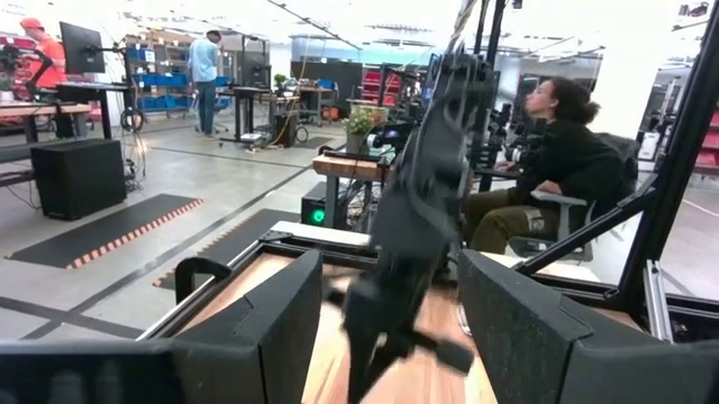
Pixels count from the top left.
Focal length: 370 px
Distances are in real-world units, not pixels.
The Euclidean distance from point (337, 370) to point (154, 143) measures 19.0 ft.
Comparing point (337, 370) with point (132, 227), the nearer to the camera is point (337, 370).
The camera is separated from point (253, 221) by 10.0 ft.
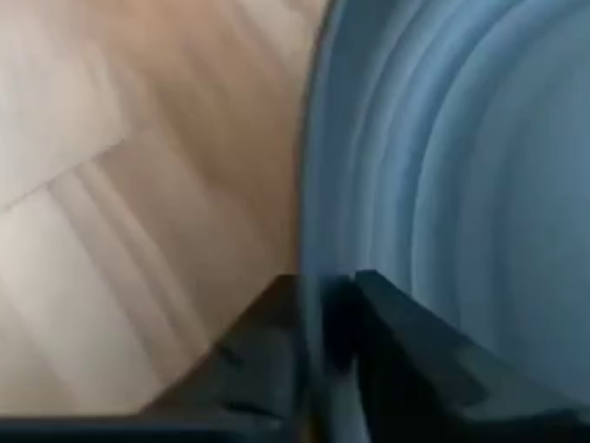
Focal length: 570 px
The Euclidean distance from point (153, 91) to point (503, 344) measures 0.3 ft.
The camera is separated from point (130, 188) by 0.4 ft.
